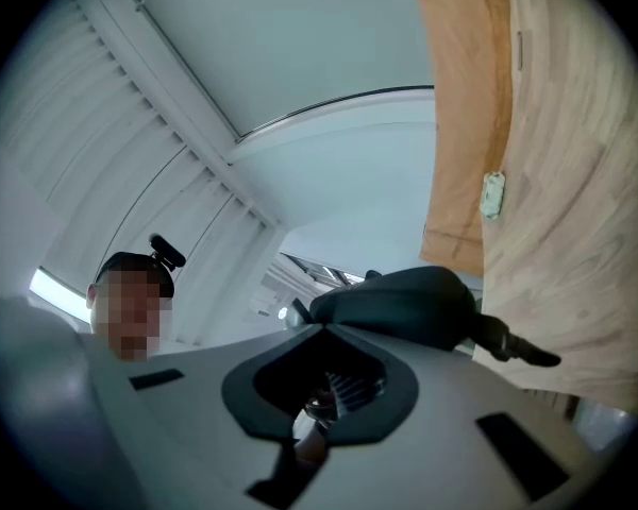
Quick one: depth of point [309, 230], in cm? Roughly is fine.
188
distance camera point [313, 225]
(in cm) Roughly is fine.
176
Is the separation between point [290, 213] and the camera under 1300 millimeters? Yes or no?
No.
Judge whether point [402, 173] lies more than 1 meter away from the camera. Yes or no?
No.
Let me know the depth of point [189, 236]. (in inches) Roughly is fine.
55
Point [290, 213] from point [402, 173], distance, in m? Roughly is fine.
1.26
